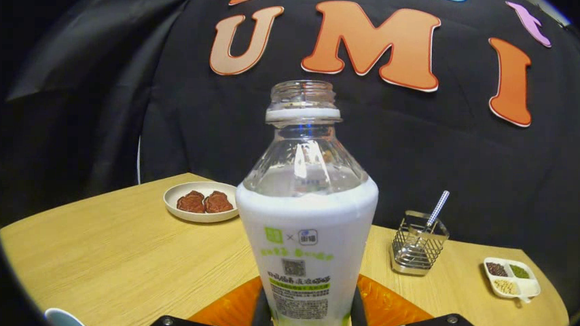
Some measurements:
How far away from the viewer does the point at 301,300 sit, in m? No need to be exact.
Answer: 0.08m.
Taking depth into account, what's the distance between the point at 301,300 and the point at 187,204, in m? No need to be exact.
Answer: 0.41m.
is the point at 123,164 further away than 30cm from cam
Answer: Yes.
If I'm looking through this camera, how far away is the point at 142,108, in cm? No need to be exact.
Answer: 82cm.
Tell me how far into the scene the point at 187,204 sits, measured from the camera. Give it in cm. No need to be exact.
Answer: 43cm.
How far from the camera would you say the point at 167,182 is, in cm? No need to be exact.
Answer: 59cm.
